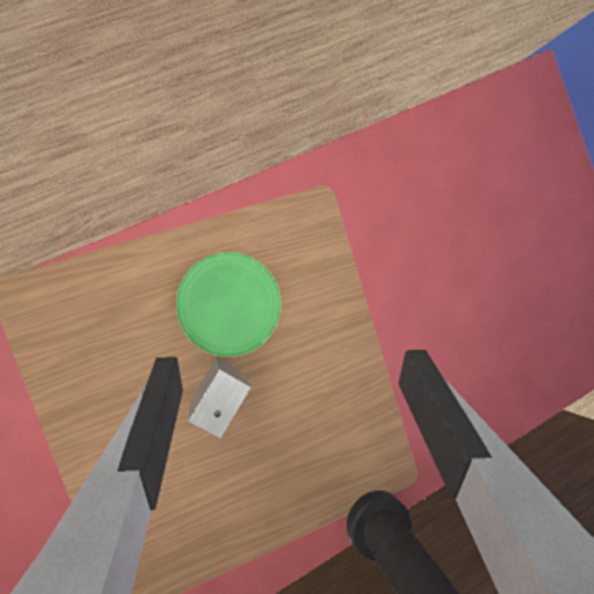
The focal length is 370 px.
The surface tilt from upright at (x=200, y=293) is 90 deg.
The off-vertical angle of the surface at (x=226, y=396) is 90 deg.
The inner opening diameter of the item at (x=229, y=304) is 13cm.
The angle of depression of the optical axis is 75 deg.
